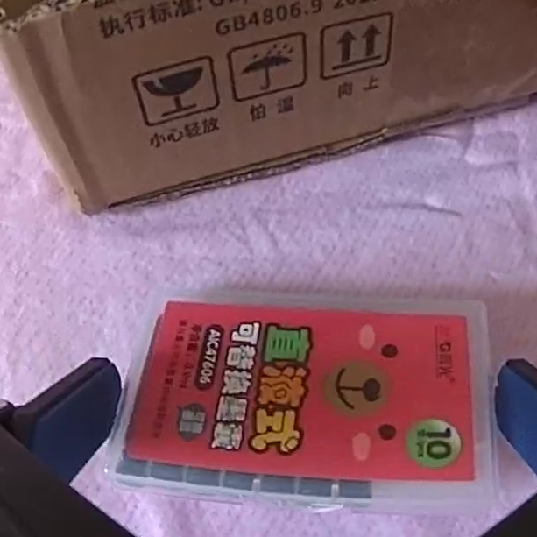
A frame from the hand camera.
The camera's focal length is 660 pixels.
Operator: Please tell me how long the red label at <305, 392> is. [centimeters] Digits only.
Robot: 7.6
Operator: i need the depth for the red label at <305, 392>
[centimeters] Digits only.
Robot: 14.2
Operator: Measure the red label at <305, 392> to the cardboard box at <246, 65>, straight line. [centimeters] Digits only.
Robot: 8.0
